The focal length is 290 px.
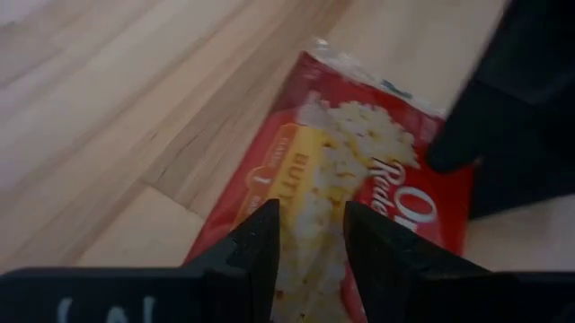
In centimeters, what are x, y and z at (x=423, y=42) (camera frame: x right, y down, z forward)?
(9.6, -8.7, 20.7)

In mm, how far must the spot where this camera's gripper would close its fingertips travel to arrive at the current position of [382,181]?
32

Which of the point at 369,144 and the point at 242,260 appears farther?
the point at 369,144

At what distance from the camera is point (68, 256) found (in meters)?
0.097

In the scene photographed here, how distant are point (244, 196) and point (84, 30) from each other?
0.364ft

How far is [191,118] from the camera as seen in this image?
0.131m

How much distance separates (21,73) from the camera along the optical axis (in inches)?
4.63

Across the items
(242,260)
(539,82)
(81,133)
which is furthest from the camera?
(81,133)

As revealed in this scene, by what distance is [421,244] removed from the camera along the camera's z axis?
70 millimetres

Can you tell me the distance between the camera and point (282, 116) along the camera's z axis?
12.7cm

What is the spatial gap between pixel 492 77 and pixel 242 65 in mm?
111

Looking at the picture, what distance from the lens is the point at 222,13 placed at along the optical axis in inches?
6.42

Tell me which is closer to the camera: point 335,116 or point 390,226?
point 390,226

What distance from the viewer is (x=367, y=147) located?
0.407ft

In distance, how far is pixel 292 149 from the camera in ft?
0.396

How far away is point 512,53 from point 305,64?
0.083m

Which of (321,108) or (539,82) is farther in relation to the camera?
(321,108)

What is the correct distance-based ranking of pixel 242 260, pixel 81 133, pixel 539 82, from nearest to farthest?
pixel 242 260
pixel 539 82
pixel 81 133

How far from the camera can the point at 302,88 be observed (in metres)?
0.135

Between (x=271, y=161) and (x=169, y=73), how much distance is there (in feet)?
0.224

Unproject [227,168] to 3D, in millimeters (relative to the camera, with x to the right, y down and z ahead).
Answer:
(-27, 2, 126)

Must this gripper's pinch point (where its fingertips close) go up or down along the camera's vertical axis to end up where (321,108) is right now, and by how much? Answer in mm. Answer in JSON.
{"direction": "up", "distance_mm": 44}

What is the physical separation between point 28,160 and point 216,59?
0.294 ft

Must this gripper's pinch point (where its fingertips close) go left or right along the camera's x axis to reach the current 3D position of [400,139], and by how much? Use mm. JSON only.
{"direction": "right", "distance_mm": 40}

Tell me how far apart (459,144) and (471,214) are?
0.135ft

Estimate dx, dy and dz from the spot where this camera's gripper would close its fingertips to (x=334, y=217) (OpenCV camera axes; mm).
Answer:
(7, 1, 2)

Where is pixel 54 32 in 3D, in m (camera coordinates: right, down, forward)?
(-0.106, -0.059, 0.129)
